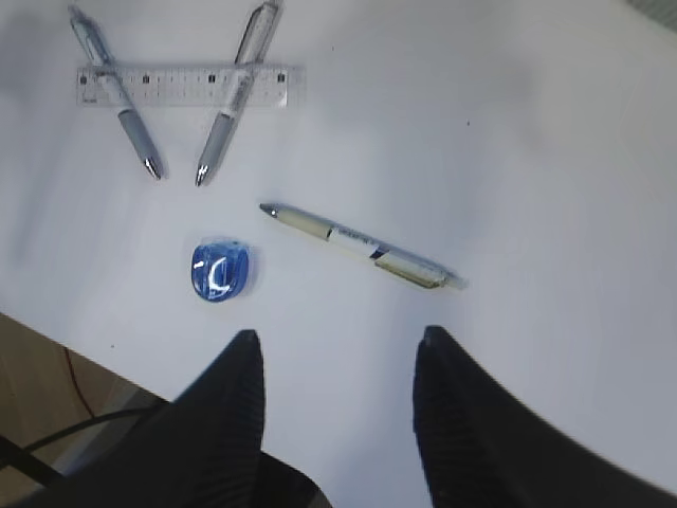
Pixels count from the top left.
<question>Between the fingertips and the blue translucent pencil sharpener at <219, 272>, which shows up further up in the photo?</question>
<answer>The blue translucent pencil sharpener at <219, 272></answer>
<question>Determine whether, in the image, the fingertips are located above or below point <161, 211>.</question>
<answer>Below</answer>
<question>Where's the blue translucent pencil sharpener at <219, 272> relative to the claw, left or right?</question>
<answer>Left</answer>
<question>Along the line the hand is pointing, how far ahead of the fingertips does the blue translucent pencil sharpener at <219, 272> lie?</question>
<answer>21.8 centimeters</answer>
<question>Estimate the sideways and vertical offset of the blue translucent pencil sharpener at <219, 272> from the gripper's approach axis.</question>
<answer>Left: 7.6 centimeters, down: 10.0 centimeters</answer>
